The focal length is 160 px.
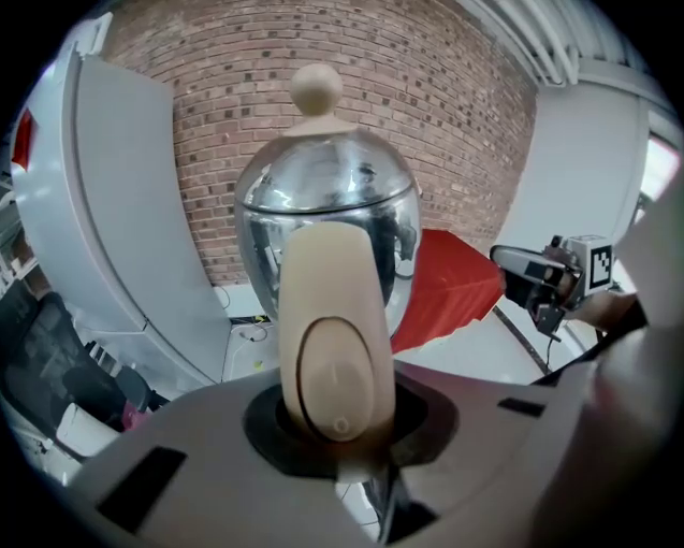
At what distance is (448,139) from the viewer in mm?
722

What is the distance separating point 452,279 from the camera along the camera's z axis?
1.966 feet

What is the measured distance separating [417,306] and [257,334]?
109.5 centimetres

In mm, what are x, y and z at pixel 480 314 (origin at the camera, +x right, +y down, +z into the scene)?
(939, 273, 882)

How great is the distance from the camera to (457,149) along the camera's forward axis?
2.539 ft

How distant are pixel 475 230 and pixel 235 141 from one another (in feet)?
6.255

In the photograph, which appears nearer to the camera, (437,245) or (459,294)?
(459,294)

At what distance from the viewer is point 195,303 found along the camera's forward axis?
68.1 centimetres

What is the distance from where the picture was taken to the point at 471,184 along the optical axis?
0.953 m

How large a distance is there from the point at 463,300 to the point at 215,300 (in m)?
1.427

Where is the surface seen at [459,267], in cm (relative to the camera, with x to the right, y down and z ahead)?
(57.5, -3.5, 69.4)

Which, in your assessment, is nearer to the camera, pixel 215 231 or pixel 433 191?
pixel 215 231

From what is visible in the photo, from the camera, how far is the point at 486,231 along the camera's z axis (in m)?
1.315

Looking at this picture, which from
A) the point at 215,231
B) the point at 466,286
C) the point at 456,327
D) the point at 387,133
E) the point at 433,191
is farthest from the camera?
the point at 433,191

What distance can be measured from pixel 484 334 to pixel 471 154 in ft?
5.253

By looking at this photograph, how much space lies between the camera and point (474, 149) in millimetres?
780

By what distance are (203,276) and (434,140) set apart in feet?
5.209

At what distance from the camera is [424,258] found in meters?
0.715

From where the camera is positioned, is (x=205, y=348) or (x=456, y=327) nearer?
(x=205, y=348)

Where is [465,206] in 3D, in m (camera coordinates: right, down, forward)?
(0.999, -0.547, 1.069)

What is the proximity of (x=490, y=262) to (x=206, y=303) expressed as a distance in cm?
174.7

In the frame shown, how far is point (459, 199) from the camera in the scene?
1.015m

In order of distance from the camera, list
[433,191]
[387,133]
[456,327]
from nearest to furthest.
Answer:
[387,133] → [456,327] → [433,191]
